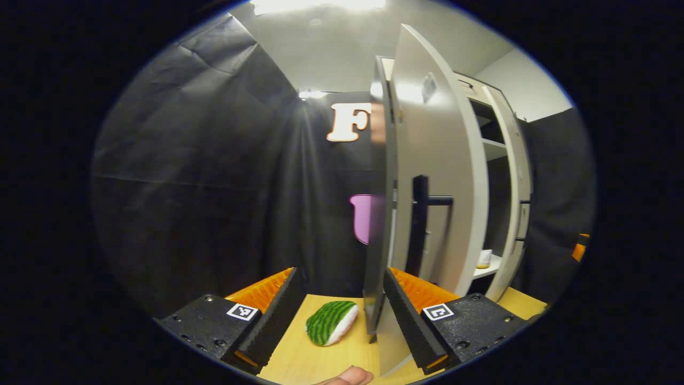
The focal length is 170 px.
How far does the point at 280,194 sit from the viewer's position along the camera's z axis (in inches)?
32.56

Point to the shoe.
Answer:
[484,258]

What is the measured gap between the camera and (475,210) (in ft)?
0.321

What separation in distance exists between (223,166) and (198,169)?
0.096m

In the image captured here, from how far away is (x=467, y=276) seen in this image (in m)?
0.094

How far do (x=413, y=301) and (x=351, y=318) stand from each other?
1.930ft

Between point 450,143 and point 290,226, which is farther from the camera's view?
point 290,226

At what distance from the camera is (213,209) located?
1.192ft

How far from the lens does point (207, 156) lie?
0.326m

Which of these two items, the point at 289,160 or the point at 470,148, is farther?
the point at 289,160

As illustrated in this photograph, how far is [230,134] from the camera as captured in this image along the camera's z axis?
1.332 ft

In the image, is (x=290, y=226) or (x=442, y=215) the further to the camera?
(x=290, y=226)

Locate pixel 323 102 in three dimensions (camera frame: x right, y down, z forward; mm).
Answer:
(-115, -684, 965)

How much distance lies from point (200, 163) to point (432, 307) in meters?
0.488

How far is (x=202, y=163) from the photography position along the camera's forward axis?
31.5cm

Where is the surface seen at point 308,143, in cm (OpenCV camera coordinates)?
(-19.4, -34.4, 96.5)

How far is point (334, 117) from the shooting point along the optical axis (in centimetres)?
93.6

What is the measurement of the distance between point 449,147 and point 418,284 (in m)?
0.141
